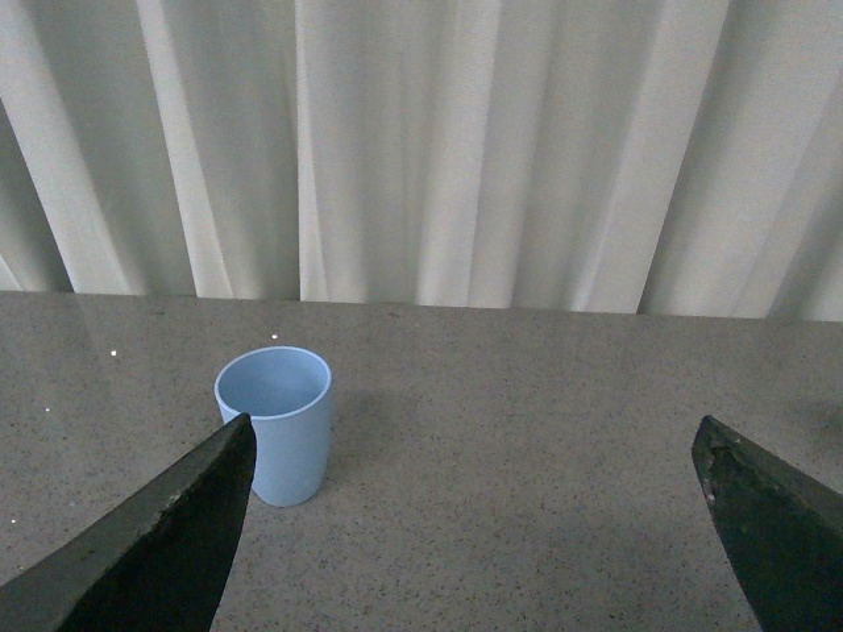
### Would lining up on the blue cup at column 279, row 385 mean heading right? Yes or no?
no

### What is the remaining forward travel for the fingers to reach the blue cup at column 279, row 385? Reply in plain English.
Depth-wise, along the approach, the blue cup at column 279, row 385 lies in front of the fingers by 25.9 cm.

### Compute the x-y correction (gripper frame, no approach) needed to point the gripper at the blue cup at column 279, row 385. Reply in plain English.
The in-plane displacement from the gripper axis to the blue cup at column 279, row 385 amounts to 12.0 cm left and 18.1 cm down.

